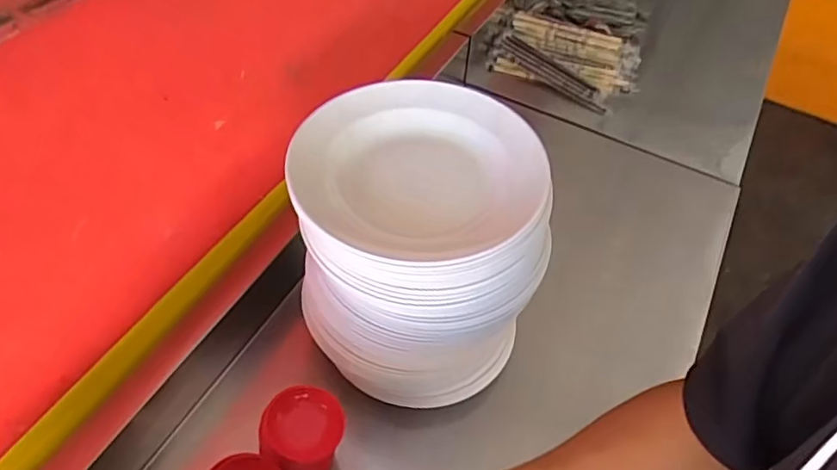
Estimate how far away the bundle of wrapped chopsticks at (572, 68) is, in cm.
109.6
